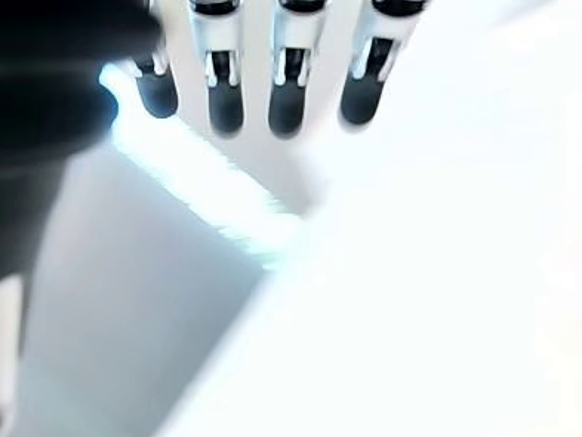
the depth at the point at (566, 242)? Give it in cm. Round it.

approx. 37 cm

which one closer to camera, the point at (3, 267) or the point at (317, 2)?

the point at (3, 267)

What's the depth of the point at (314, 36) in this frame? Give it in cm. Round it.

approx. 17 cm

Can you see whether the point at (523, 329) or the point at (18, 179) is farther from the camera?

the point at (523, 329)

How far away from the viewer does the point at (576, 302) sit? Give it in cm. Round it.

approx. 33 cm

